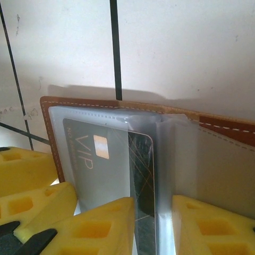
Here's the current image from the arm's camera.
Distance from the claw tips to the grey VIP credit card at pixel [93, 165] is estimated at 3.9 cm.
